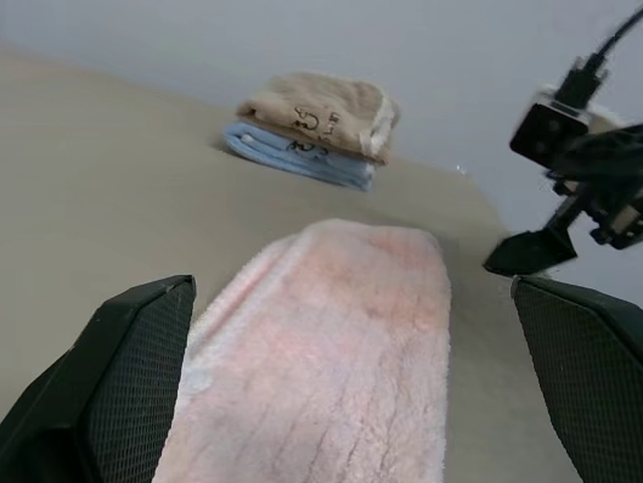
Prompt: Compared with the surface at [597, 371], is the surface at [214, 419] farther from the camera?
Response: yes

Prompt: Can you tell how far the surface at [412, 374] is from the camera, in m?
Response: 0.218 m

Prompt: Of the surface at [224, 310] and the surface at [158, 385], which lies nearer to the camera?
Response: the surface at [158, 385]

